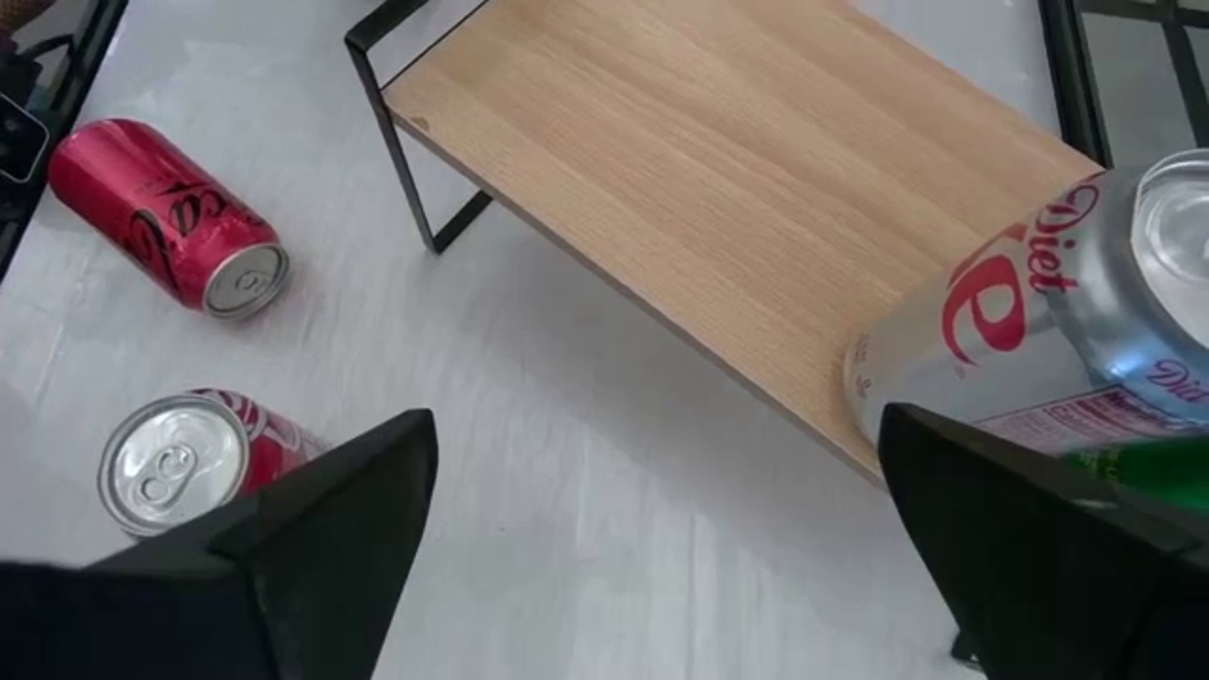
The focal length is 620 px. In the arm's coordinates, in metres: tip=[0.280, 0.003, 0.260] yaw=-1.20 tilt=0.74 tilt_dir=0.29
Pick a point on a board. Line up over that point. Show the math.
Board: pixel (758, 170)
Where the gripper would land: (590, 544)
Offset right in the image ≈ 0.065 m
Offset up in the image ≈ 0.148 m
Image right, in the arm's axes = (cos(yaw), sin(yaw)) = (cos(-1.20), sin(-1.20)) = (0.362, -0.932)
Image up, in the arm's axes = (-sin(yaw), cos(yaw)) = (0.932, 0.362)
Move = offset right × image right + offset up × image up = 0.065 × (0.362, -0.932) + 0.148 × (0.932, 0.362) = (0.161, -0.007) m
Target = tip + move = (0.280, 0.003) + (0.161, -0.007) = (0.441, -0.004) m
Length of the move = √(0.161² + (-0.007)²) = 0.161 m
Lined up before the move (within 0.02 m)? 0.161 ≥ 0.02, so no
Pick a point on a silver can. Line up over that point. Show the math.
Silver can: pixel (1058, 323)
Where the gripper would land: (590, 544)
Offset right in the image ≈ 0.095 m
Offset up in the image ≈ 0.033 m
Image right, in the arm's axes = (cos(yaw), sin(yaw)) = (cos(-1.20), sin(-1.20)) = (0.362, -0.932)
Image up, in the arm's axes = (-sin(yaw), cos(yaw)) = (0.932, 0.362)
Move = offset right × image right + offset up × image up = 0.095 × (0.362, -0.932) + 0.033 × (0.932, 0.362) = (0.065, -0.077) m
Target = tip + move = (0.280, 0.003) + (0.065, -0.077) = (0.345, -0.074) m
Length of the move = √(0.065² + (-0.077)²) = 0.101 m
Lined up before the move (within 0.02 m)? 0.101 ≥ 0.02, so no
